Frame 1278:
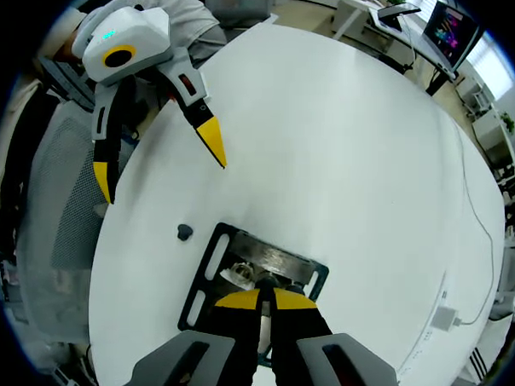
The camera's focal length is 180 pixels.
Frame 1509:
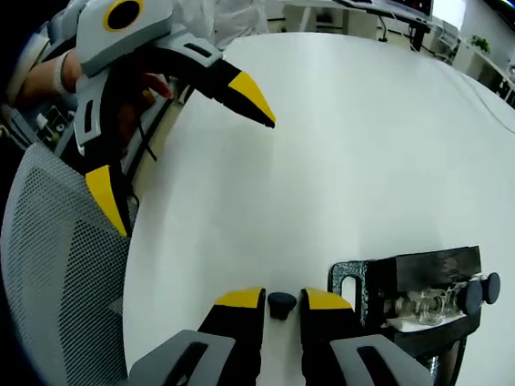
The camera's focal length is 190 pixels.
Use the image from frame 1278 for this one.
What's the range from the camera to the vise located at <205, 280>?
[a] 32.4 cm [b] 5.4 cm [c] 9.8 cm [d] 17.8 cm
[d] 17.8 cm
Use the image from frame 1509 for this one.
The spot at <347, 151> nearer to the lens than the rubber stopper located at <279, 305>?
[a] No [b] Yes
[a] No
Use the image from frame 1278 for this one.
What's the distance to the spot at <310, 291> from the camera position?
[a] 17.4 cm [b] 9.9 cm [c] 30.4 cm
[a] 17.4 cm
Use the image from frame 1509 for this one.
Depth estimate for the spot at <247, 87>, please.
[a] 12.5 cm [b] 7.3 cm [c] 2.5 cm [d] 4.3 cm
[a] 12.5 cm
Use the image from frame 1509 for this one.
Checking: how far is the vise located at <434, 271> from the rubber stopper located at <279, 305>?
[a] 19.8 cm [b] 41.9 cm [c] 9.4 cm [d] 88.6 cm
[c] 9.4 cm
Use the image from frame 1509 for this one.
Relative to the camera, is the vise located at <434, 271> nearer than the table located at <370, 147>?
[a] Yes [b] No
[a] Yes
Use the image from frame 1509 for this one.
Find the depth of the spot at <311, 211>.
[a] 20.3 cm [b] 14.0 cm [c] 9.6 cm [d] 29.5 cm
[b] 14.0 cm
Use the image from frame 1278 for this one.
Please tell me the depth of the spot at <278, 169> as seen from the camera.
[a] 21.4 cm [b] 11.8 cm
[a] 21.4 cm
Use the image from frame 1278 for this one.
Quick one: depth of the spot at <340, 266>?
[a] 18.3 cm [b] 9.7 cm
[a] 18.3 cm
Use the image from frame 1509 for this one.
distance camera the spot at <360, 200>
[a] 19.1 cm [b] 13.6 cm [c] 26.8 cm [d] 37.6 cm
[b] 13.6 cm
